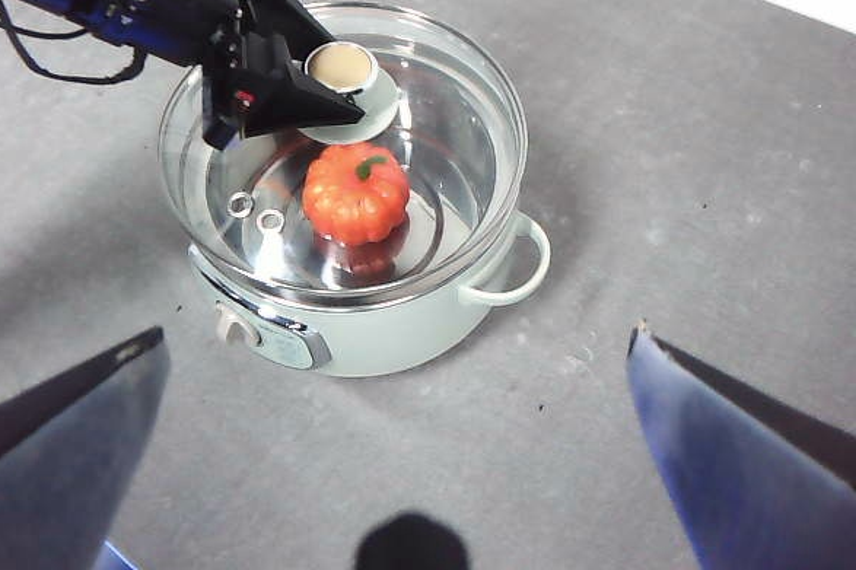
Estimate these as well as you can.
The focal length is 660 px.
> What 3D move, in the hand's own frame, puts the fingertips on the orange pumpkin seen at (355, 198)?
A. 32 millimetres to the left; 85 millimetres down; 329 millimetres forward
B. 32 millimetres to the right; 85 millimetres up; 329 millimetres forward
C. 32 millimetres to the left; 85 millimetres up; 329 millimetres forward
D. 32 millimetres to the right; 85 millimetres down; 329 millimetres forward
A
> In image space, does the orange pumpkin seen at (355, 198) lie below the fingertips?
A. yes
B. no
B
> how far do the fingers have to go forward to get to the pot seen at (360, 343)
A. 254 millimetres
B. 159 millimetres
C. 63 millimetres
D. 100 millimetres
A
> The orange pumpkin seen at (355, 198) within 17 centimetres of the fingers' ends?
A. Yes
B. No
B
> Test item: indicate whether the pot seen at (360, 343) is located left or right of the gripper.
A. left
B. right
A
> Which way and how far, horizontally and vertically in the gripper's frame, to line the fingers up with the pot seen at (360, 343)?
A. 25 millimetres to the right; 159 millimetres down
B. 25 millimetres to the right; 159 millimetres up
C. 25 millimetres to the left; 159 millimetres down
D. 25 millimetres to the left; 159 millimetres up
C
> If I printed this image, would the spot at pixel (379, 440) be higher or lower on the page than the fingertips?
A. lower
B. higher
A
